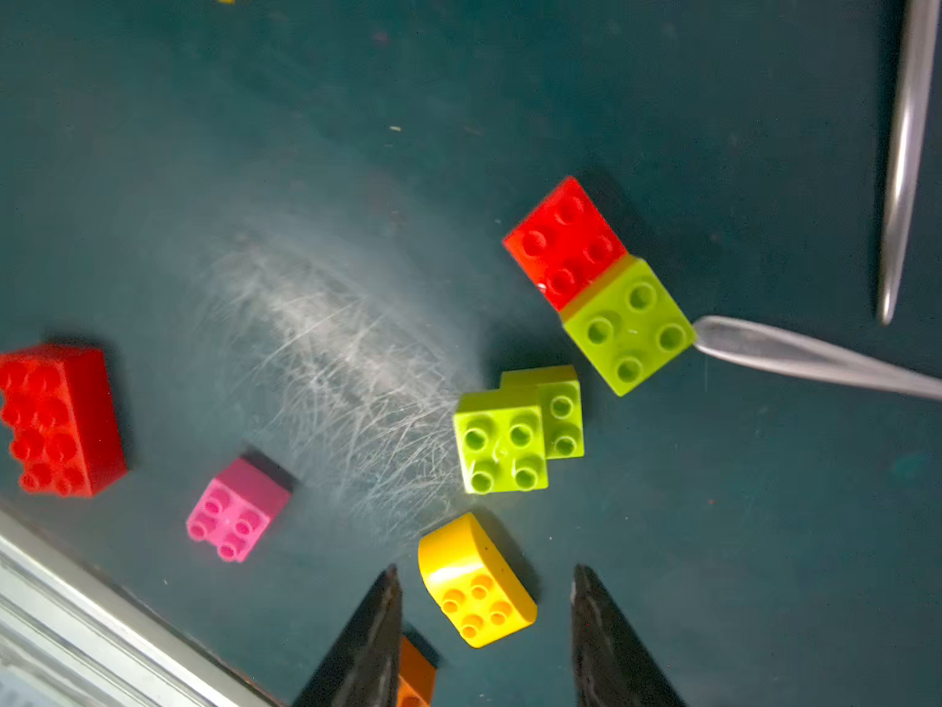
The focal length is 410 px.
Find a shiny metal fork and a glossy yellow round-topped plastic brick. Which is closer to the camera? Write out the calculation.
Shiny metal fork: at (830, 365), depth ≈ 16.4 cm
Glossy yellow round-topped plastic brick: at (476, 583), depth ≈ 18.7 cm
Compare the depths: 16.4 < 18.7
Closer: shiny metal fork
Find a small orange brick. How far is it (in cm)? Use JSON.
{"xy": [415, 684], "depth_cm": 21.5}
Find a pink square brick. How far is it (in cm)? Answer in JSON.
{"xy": [234, 509], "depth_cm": 19.1}
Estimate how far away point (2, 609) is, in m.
0.248
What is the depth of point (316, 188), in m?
0.164
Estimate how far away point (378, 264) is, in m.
0.171
